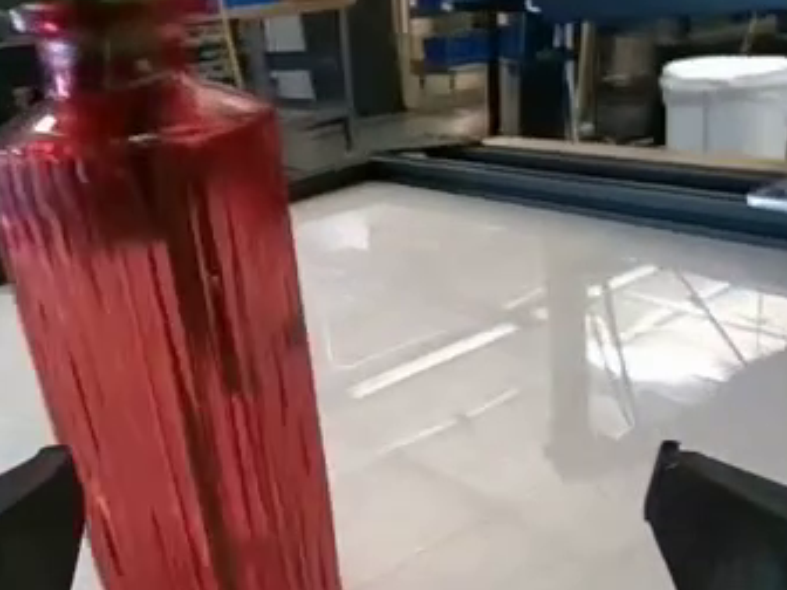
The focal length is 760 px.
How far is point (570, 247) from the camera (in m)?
0.379
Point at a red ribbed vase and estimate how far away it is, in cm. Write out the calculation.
Location: (172, 366)
Opposite edges: (34, 365), (305, 328)
Apparent span = √((305 − 34)² + (365 − 328)²) = 274 px
Real span ≈ 4.9 cm
Distance = focal length × real span / apparent span = 760 × 4.9 / 274 = 13.6 cm
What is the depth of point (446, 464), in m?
0.223
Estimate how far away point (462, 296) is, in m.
0.340
